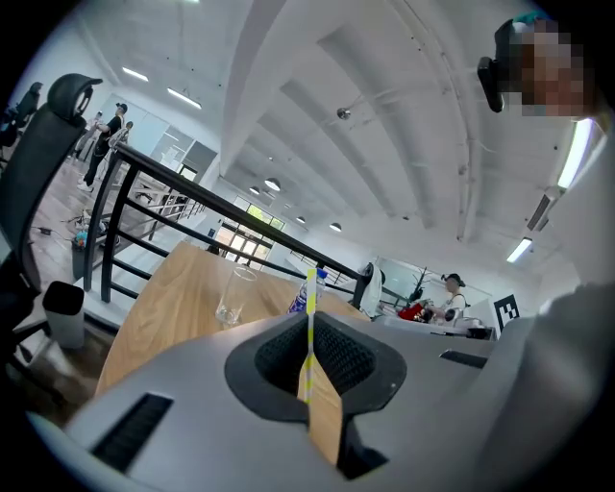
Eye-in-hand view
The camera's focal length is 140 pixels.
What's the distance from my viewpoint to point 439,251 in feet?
Roughly 14.9 feet from the viewpoint.

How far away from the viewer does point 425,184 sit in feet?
It's roughly 10.9 feet from the lens.

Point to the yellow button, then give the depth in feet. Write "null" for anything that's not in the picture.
null

